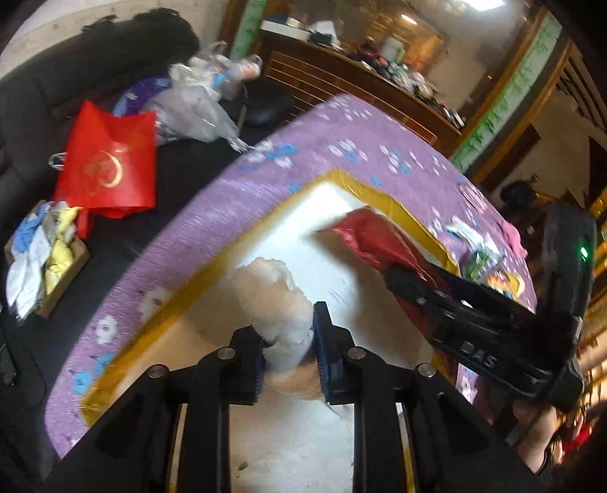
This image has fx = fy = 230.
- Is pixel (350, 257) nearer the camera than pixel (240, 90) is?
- Yes
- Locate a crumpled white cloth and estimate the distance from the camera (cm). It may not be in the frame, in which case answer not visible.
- (273, 296), 9 cm
